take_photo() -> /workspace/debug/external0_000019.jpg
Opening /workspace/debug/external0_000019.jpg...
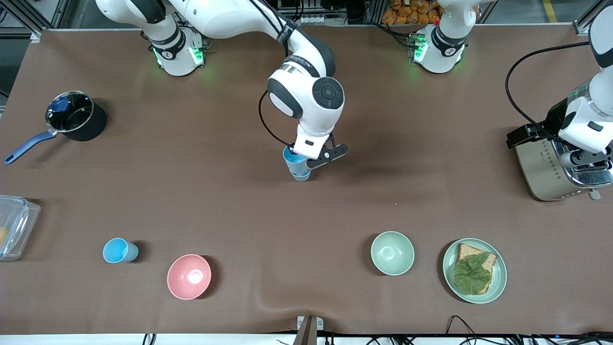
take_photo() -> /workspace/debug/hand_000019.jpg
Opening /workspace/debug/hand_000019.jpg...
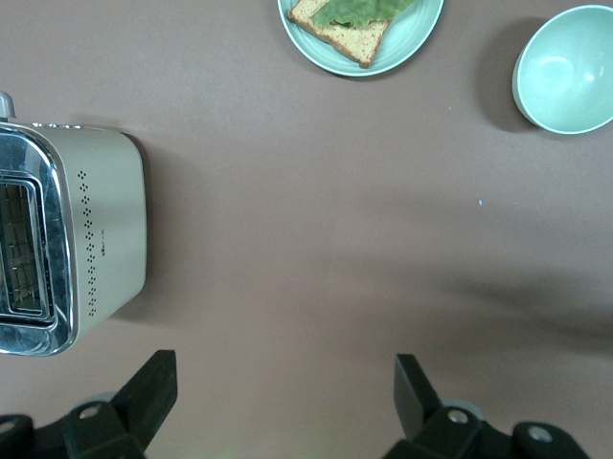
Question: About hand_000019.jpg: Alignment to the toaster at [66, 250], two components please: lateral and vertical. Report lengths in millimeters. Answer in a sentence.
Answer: To center the toaster at [66, 250] on the tool axis, the gripper moves 237 millimetres to the left and 26 millimetres up.

